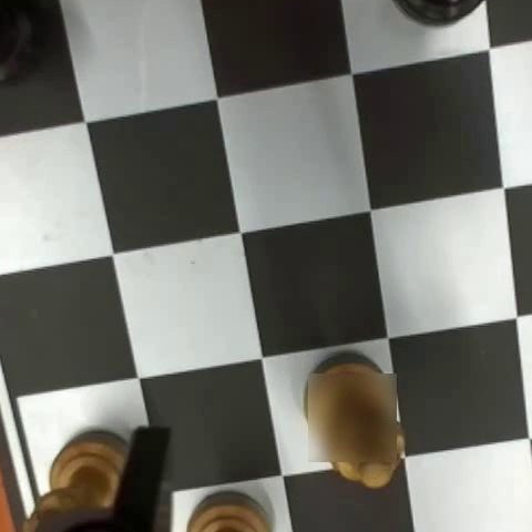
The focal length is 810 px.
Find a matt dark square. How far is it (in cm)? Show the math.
Position in the image: (422, 101)
Opposite edges: (420, 64), (439, 197)
Apparent size = sqrt((439 - 420)**2 + (197 - 64)**2) = 134 px
Actual size ~ 3.8 cm
Distance = focal length * actual size / apparent size = 810 * 3.8 / 134 = 23.0 cm
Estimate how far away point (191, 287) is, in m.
0.253
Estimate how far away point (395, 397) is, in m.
0.251
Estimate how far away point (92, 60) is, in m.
0.238
